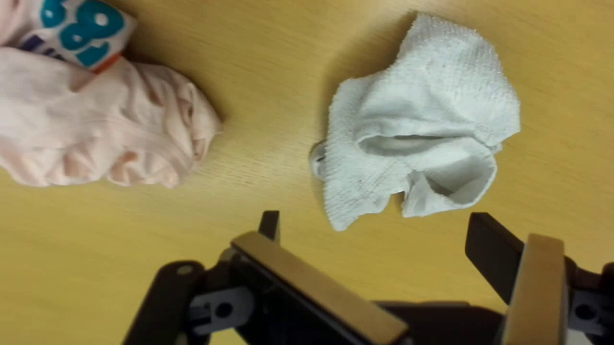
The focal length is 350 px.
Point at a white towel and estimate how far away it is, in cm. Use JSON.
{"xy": [432, 96], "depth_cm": 29.4}
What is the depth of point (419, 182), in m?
0.350
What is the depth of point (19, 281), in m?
0.475
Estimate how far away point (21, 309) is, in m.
0.509
